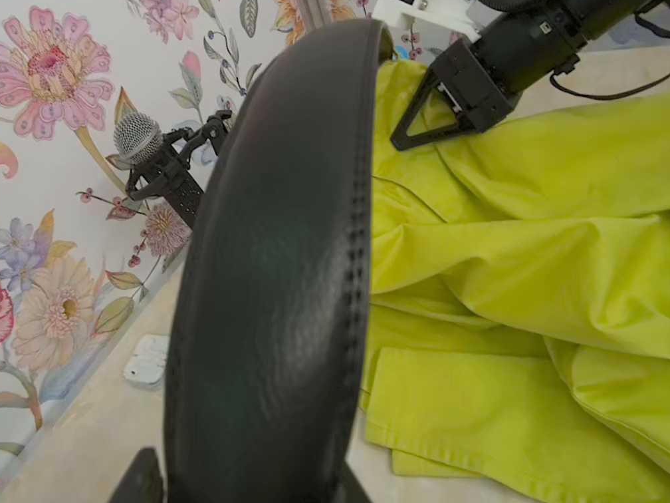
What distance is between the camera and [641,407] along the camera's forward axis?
33.0cm

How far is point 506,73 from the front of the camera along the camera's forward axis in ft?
1.216

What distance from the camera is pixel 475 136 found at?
1.328ft

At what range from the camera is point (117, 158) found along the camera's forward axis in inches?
21.34

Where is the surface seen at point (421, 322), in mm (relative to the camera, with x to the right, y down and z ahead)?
(73, 59, 437)

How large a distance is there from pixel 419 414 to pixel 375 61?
34.9 cm

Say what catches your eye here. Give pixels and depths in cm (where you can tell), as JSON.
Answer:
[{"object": "belt", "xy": [271, 281]}, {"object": "yellow-green cloth", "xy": [609, 246], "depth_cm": 33.3}]

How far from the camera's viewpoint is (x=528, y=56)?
36.0 cm

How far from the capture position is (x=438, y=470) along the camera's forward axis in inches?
14.58

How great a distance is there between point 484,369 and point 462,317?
41mm

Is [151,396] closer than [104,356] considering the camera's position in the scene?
Yes

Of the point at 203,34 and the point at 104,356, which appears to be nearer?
the point at 104,356

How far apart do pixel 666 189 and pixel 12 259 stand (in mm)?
594

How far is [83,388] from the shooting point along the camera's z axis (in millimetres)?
511

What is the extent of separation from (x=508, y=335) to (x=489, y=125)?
163 millimetres

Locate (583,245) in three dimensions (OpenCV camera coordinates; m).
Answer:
(0.157, -0.005, 0.336)

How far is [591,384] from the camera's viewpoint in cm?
33.9
